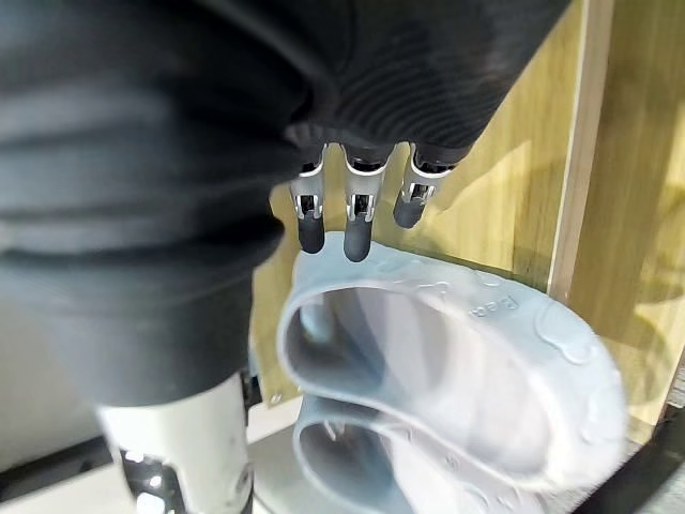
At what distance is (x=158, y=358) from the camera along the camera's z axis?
0.05 meters

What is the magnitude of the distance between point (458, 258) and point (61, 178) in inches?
5.87

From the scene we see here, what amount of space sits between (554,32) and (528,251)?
0.07m

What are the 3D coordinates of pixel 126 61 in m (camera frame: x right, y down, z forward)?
(-0.021, -0.022, 0.033)

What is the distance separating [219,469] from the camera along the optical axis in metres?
0.07

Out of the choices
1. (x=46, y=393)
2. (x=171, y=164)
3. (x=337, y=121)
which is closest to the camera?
(x=171, y=164)

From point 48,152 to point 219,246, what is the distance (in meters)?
0.02

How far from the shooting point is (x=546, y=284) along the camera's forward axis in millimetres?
133

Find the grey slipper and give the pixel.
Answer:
[471,375]

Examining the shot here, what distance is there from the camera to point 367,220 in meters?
0.14

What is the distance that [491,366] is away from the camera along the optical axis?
142 millimetres

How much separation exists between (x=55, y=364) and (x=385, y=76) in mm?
329

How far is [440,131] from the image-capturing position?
0.07 meters

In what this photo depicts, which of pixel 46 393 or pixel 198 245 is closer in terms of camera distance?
pixel 198 245

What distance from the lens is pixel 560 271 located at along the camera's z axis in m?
0.13

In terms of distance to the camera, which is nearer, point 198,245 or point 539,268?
point 198,245

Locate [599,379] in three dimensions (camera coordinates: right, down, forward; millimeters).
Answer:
(106, 43, 127)

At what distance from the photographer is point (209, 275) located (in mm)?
47
